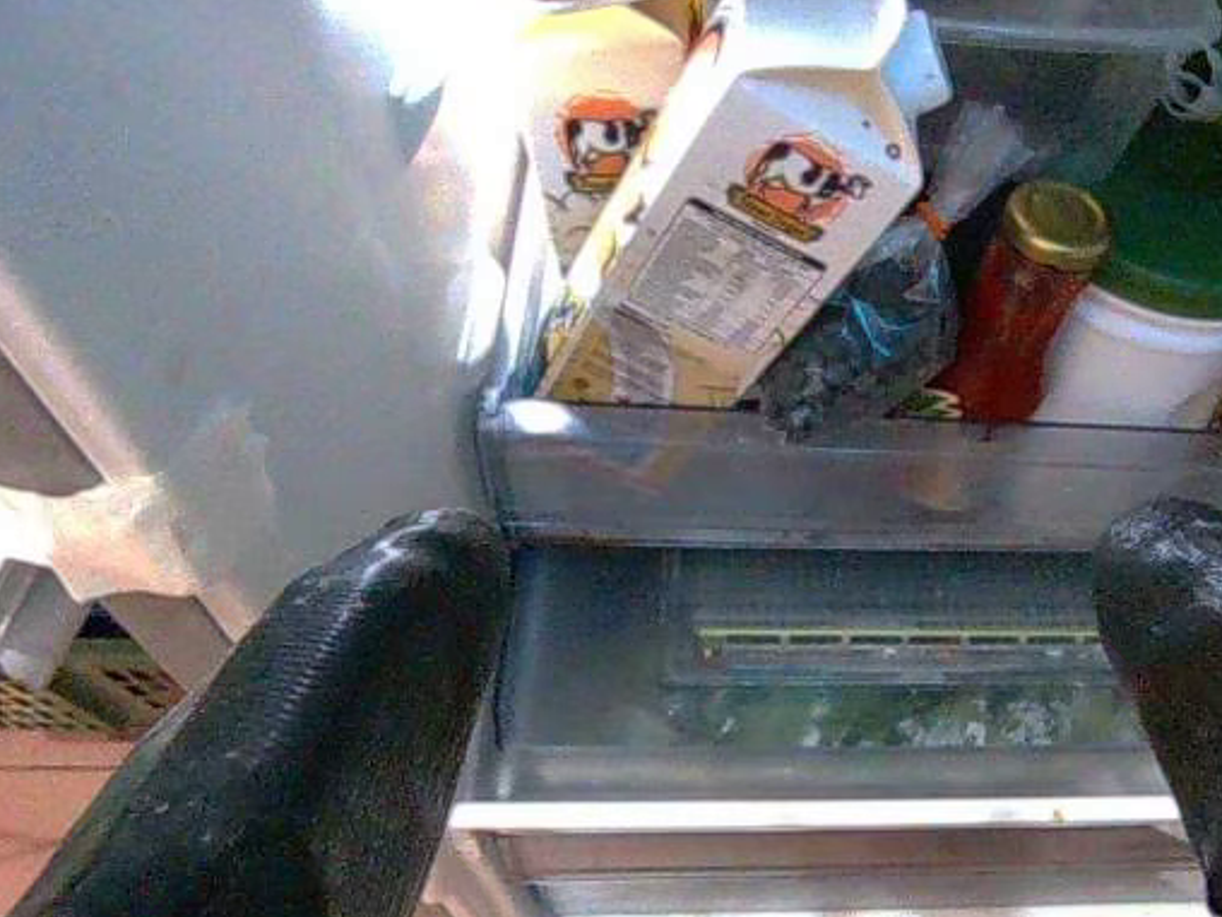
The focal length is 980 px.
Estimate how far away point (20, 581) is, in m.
0.381
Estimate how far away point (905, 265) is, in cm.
34.6
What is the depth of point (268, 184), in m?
0.212
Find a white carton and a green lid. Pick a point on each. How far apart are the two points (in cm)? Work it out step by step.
White carton: pixel (775, 167), depth ≈ 28.9 cm
Green lid: pixel (1213, 244), depth ≈ 35.7 cm
Gap in the image plane ≈ 16.2 cm
Depth gap = 35.7 - 28.9 = 6.8 cm
Distance = sqrt(gap in the image plane^2 + depth gap^2) = sqrt(16.2^2 + 6.8^2) = 17.6 cm
